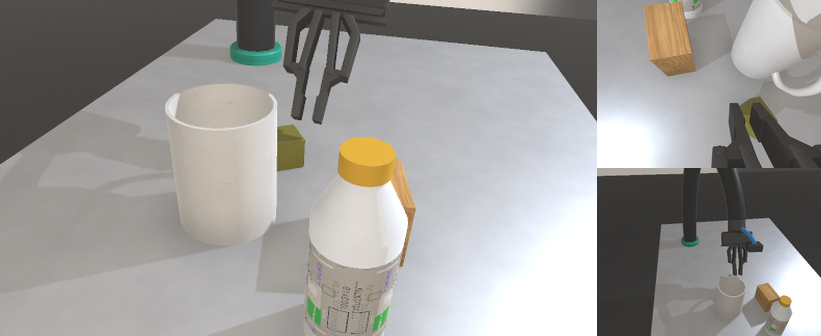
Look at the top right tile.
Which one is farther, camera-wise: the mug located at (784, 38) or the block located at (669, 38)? the block
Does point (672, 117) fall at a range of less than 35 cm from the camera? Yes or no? yes
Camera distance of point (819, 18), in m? 0.125 m
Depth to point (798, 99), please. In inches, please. 7.0 in
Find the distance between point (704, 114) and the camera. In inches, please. 6.6 in
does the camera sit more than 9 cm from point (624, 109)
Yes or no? yes
